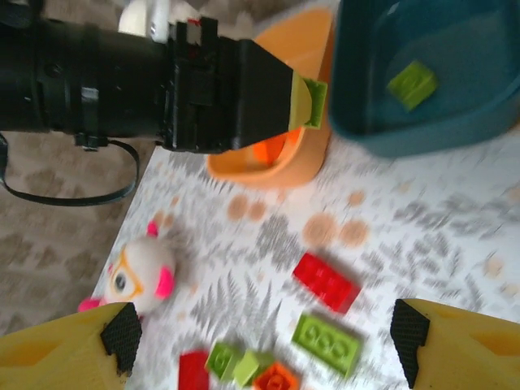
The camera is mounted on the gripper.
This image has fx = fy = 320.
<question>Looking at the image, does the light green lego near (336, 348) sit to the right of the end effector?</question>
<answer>Yes</answer>
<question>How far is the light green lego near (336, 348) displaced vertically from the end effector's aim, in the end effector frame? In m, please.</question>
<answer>0.173 m down</answer>
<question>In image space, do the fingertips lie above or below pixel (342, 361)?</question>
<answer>Above</answer>
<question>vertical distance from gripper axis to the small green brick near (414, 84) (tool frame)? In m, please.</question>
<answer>0.038 m up</answer>
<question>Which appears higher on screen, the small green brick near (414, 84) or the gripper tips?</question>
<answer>The small green brick near (414, 84)</answer>
